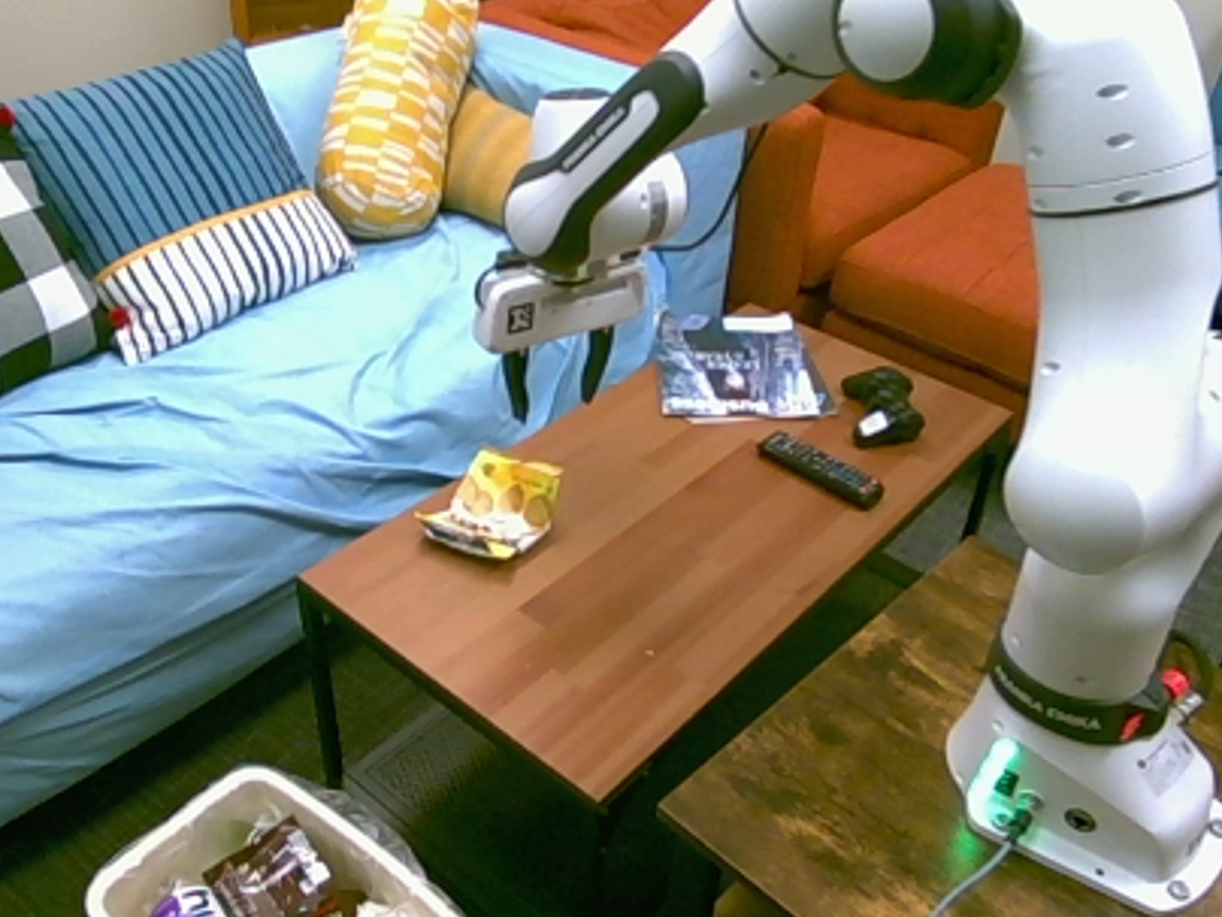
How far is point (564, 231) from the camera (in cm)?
102.7
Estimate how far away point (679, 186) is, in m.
1.097
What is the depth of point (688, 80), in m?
0.909
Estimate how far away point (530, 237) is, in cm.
104.6
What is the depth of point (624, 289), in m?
1.274
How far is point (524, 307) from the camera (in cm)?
121.2
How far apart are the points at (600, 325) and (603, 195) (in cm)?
30.9
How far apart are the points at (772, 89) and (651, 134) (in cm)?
9.7
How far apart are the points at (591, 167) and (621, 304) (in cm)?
31.1
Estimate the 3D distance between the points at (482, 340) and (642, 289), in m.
0.192
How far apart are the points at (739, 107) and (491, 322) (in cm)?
36.9
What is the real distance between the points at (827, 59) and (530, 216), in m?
0.286
